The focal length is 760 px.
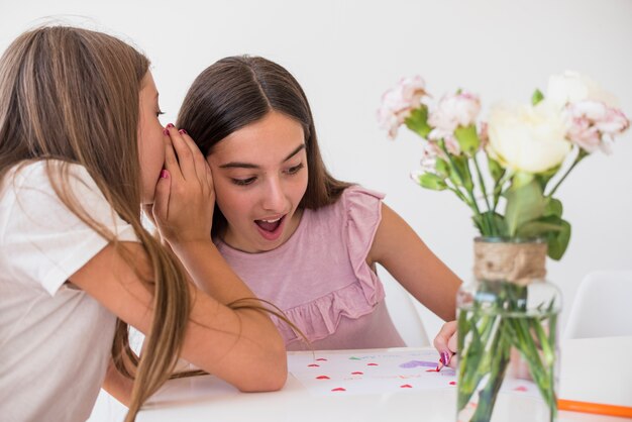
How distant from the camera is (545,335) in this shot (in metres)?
0.68

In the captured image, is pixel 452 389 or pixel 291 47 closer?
pixel 452 389

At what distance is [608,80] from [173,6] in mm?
1712

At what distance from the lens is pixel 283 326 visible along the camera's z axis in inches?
59.9

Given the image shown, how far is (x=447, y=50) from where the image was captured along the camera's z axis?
287 cm

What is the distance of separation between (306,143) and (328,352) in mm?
469

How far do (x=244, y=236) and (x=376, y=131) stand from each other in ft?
4.48

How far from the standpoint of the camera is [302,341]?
151 cm

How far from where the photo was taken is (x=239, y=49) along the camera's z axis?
2.70 m

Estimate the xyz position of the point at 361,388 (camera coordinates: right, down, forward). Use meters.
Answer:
(0.06, 0.23, 1.00)

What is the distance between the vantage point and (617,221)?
120 inches

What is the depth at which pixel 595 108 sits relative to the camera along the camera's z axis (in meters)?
0.63

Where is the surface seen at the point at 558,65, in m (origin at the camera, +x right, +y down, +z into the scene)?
(0.95, -0.57, 2.98)

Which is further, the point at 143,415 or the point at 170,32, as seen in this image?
the point at 170,32

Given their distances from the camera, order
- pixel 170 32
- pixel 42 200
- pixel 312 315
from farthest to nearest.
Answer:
pixel 170 32
pixel 312 315
pixel 42 200

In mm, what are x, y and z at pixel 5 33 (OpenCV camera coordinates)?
(-1030, -588, 2531)

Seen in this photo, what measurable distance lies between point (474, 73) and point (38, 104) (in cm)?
216

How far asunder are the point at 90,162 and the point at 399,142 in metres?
1.94

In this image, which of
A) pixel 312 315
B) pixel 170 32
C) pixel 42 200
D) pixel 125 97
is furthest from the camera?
pixel 170 32

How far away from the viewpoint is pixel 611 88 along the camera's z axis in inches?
120

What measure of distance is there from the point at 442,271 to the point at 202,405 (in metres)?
0.72

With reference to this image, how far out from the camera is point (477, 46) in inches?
114
